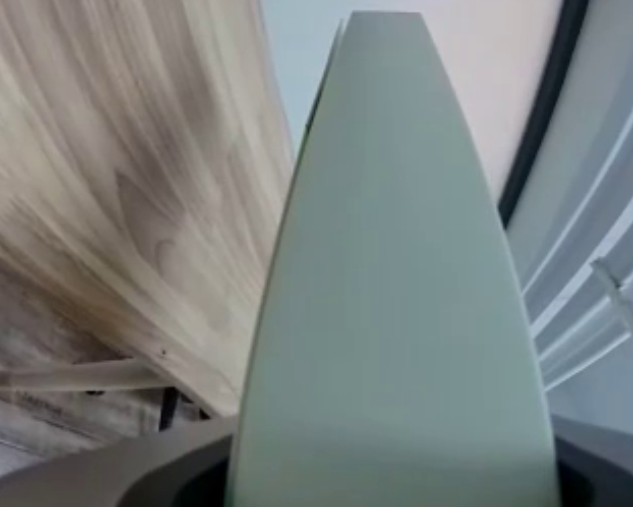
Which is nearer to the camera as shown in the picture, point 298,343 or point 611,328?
point 298,343

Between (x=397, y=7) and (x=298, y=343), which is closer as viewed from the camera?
(x=298, y=343)

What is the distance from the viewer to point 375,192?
0.113 meters

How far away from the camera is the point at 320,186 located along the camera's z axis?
0.386ft

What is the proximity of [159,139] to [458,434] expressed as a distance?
0.275 meters

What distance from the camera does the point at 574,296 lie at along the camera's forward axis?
3.738 ft

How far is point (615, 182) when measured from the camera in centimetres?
83.6

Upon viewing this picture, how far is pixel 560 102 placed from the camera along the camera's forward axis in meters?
0.881

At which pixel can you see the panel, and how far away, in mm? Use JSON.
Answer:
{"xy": [389, 355], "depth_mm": 83}

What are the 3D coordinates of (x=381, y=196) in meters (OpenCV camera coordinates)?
(0.024, -0.021, 0.112)

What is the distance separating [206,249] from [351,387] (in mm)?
270

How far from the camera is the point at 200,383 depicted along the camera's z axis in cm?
26.9

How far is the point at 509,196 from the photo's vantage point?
1293 millimetres

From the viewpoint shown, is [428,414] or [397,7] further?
[397,7]

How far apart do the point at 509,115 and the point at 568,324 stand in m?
1.071

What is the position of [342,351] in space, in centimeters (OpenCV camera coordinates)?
(0.7, 2.8, 8.6)

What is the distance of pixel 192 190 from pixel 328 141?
208mm

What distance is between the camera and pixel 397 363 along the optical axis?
82mm
